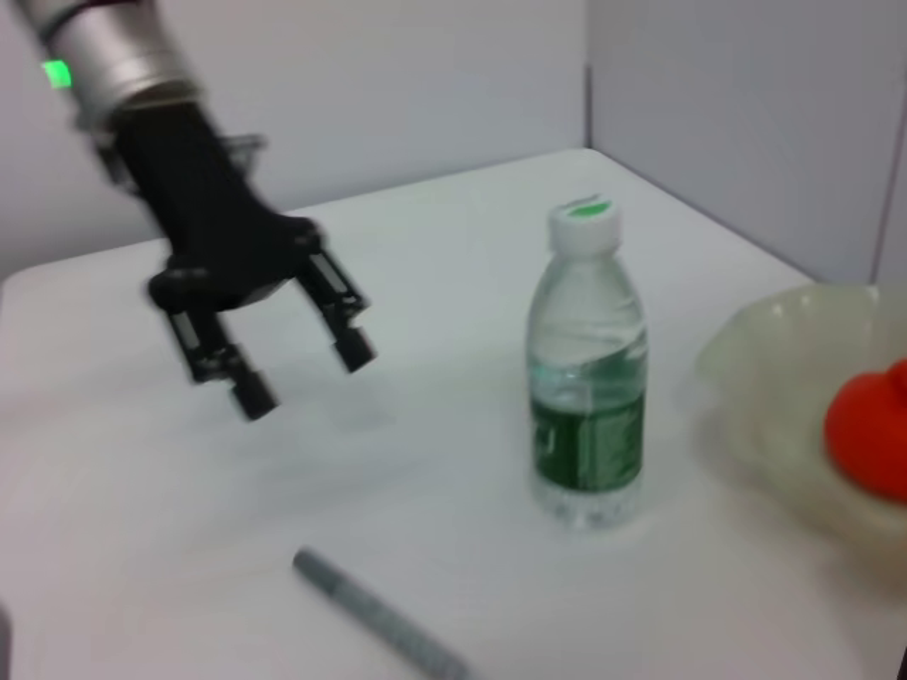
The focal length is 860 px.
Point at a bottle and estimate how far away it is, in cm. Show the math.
Pixel: (587, 350)
Edge pixels: (527, 361), (646, 361)
Size in pixels = 646 - 527 = 119 px
Real size ≈ 5.7 cm
Distance = focal length × real size / size in pixels = 860 × 5.7 / 119 = 41.2 cm
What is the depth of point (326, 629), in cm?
41.4
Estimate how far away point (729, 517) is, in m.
0.458
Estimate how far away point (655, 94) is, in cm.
79.8
